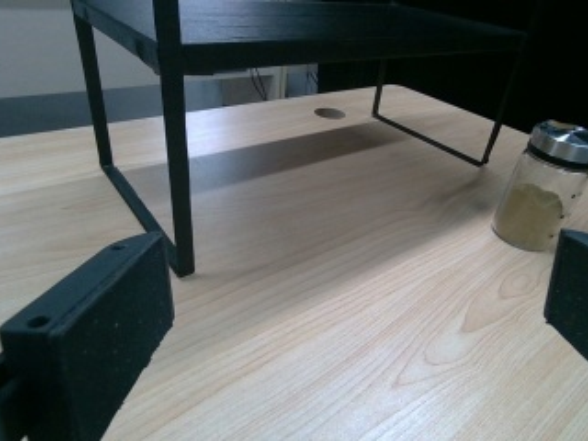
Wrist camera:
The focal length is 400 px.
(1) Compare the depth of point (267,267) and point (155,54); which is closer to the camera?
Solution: In the depth comparison of point (267,267) and point (155,54), the closer one is point (155,54).
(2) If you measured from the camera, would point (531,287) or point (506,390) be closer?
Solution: Checking point (531,287) against point (506,390), the one with less depth is point (506,390).
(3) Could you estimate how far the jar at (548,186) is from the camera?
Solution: The jar at (548,186) appears at a camera distance of 16.1 inches.
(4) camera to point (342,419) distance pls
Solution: The range from the camera to point (342,419) is 11.0 inches.
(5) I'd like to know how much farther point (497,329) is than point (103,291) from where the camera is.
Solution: The depth gap between point (103,291) and the farther point (497,329) is 11.3 inches.
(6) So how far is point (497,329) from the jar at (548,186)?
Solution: The real-world distance between point (497,329) and the jar at (548,186) is approximately 6.6 inches.
